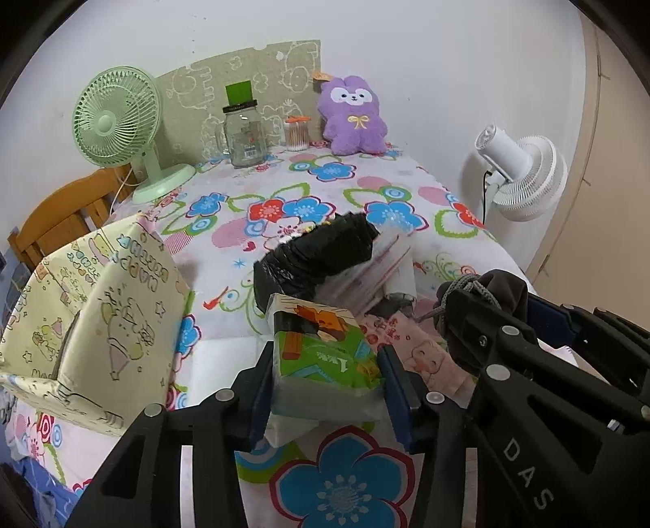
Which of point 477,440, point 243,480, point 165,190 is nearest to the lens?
point 477,440

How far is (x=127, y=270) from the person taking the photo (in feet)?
0.419

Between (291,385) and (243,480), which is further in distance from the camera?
(243,480)

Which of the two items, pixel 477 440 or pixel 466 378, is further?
pixel 466 378

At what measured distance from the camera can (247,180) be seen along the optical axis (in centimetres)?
41.0

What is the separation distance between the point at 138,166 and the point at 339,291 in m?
0.722

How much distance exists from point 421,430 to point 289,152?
22.62 inches

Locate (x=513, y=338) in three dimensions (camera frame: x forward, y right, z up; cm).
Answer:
(6.5, 6.2, -1.8)

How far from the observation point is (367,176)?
0.385m

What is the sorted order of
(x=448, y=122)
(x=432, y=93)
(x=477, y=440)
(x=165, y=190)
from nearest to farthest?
(x=477, y=440) < (x=165, y=190) < (x=432, y=93) < (x=448, y=122)

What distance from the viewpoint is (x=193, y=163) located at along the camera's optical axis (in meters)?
0.550

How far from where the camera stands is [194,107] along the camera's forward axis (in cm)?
43.9

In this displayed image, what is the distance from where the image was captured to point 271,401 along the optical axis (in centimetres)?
8.7

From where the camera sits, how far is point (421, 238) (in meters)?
0.263

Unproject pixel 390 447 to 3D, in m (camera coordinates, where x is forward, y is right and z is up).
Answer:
(0.127, 0.039, -0.101)

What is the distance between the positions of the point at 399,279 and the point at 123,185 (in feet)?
2.467

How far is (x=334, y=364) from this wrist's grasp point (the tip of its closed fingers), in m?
0.030

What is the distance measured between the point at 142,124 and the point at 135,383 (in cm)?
45.0

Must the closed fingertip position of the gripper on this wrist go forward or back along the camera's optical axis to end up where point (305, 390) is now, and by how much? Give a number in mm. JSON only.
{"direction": "back", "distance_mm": 44}

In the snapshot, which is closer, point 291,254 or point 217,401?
point 217,401

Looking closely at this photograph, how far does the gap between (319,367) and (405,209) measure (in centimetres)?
27.2

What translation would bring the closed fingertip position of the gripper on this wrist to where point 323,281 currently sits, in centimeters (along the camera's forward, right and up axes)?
(5.5, -0.3, 3.7)

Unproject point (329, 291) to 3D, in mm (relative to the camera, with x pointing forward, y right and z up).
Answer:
(187, 1, -6)

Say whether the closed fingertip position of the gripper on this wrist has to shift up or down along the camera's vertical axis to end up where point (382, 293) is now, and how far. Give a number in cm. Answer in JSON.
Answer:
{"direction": "up", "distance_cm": 2.7}

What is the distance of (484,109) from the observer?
506 millimetres

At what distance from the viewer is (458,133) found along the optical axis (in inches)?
22.56

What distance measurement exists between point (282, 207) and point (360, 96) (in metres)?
0.340
